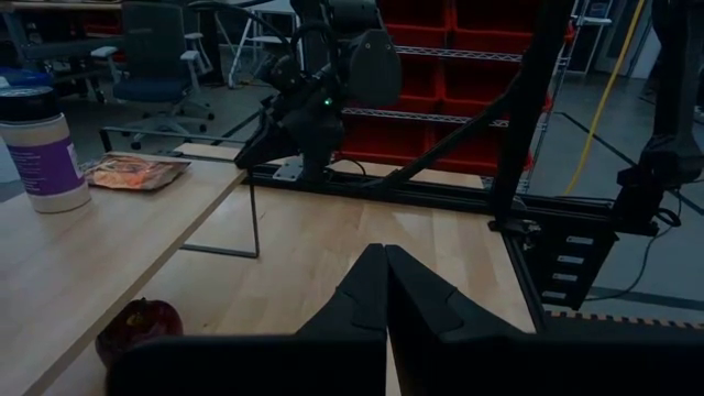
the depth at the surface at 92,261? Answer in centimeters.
29.3 centimeters.
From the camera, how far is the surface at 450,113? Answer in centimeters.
180.1 centimeters.
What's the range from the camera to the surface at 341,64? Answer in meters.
0.409 meters.
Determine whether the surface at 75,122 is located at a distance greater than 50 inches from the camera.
Yes.
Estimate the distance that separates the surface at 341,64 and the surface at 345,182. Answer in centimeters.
35.4 centimeters.
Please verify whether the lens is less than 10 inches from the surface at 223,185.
No.
